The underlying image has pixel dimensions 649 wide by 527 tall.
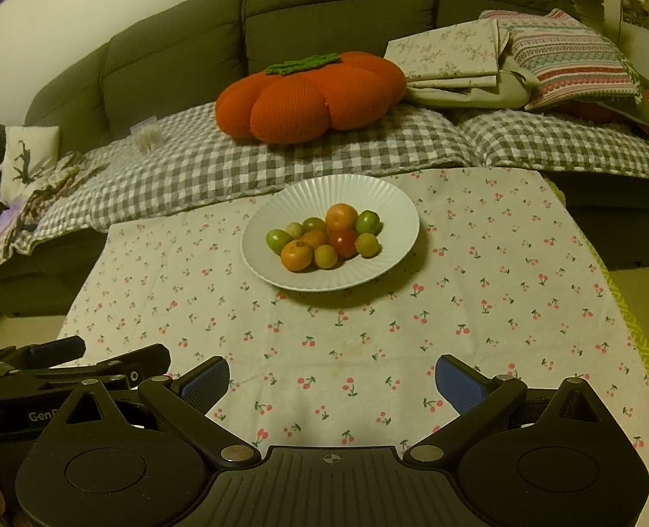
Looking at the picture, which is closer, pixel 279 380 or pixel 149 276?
pixel 279 380

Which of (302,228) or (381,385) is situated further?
(302,228)

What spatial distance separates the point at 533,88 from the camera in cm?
48.7

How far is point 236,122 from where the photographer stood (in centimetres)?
50.0

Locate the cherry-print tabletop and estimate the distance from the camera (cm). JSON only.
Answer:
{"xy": [463, 307], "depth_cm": 31.1}

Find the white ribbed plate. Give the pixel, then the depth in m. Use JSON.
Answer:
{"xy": [393, 198], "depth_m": 0.404}

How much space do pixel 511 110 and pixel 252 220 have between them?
55.0 cm

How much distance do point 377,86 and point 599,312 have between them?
455mm

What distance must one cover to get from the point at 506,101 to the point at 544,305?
0.460 metres

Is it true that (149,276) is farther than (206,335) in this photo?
Yes

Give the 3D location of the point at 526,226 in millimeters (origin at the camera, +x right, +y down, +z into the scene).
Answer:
(269, -54, 371)

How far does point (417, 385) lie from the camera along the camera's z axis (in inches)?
10.38

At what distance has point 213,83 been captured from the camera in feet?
2.852

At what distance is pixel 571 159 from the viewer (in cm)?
44.5

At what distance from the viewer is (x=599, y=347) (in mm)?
234

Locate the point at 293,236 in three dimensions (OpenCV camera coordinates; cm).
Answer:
(-3.7, -3.2, 39.1)

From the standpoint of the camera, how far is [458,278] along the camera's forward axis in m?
0.338

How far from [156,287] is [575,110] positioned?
88.0cm

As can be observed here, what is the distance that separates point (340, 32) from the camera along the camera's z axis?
0.773 meters
